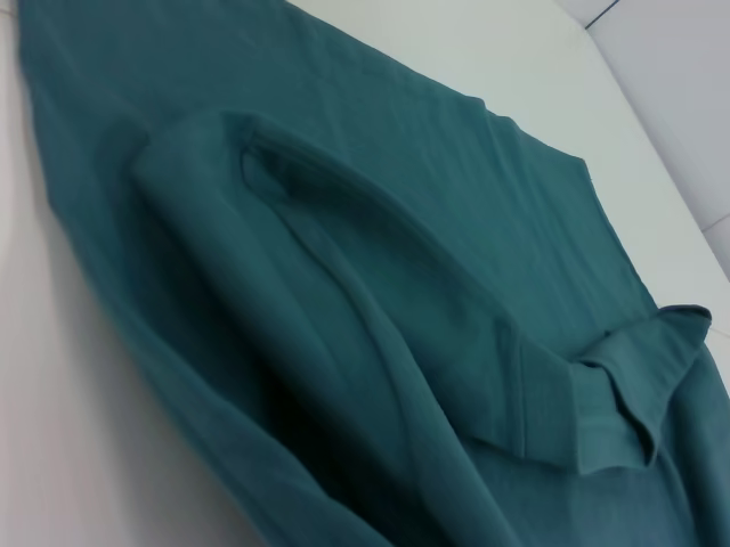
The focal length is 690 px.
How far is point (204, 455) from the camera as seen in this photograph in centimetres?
22.3

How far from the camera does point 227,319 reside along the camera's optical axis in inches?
10.02

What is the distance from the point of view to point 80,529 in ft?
0.624

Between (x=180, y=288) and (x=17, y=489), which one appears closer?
(x=17, y=489)

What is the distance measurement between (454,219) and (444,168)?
0.151ft

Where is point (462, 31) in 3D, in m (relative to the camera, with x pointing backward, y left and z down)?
(-0.654, -0.098, -0.231)

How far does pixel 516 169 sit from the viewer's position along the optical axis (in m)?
0.537

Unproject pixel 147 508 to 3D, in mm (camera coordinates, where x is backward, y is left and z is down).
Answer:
(-206, 62, 68)

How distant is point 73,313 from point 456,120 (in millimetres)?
356

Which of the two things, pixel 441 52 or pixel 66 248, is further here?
pixel 441 52

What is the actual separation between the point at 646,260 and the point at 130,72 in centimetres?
52.0

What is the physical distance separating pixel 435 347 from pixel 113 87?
0.566 feet

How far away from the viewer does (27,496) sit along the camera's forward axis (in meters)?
0.186

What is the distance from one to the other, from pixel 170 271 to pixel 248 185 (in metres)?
0.061

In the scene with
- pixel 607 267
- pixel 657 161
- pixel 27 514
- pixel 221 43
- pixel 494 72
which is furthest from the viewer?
pixel 657 161

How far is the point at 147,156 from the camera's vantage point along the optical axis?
26.9cm

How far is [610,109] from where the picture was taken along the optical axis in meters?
0.895

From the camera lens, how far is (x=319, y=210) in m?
0.313

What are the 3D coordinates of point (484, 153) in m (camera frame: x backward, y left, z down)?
(-0.515, -0.093, -0.093)

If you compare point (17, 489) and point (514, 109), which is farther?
point (514, 109)

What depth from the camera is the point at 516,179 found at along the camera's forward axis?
1.728 feet

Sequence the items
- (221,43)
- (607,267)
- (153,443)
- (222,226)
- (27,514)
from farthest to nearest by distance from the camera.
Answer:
(607,267) > (221,43) > (222,226) > (153,443) > (27,514)

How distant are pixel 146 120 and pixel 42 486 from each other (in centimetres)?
15.5
